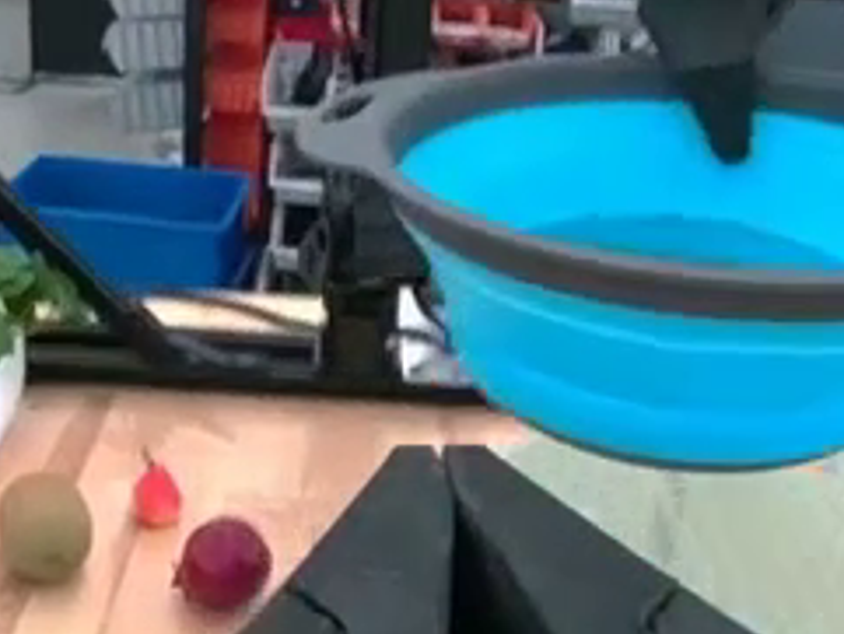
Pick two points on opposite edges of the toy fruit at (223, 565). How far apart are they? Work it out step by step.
Actual span ~ 4.9 cm
Edges: (203, 607), (245, 522)
Span in the image = sqrt((245 - 203)**2 + (607 - 522)**2) = 95 px
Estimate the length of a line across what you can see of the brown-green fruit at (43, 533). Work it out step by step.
Actual span ~ 5.8 cm
Edges: (43, 474), (43, 583)
Span in the image = 583 - 474 = 109 px
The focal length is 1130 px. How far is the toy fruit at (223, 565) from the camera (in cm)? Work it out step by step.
Depth = focal length * actual span / span in the image = 1130 * 4.9 / 95 = 58.3 cm
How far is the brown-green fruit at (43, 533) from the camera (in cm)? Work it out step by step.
Depth = focal length * actual span / span in the image = 1130 * 5.8 / 109 = 60.1 cm
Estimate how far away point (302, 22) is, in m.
2.633
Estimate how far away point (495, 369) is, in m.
0.333
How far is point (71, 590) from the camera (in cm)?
61.8
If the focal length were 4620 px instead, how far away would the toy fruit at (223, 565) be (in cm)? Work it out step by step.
Depth = focal length * actual span / span in the image = 4620 * 4.9 / 95 = 238.3 cm
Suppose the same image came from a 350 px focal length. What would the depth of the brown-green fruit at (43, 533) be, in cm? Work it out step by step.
Depth = focal length * actual span / span in the image = 350 * 5.8 / 109 = 18.6 cm
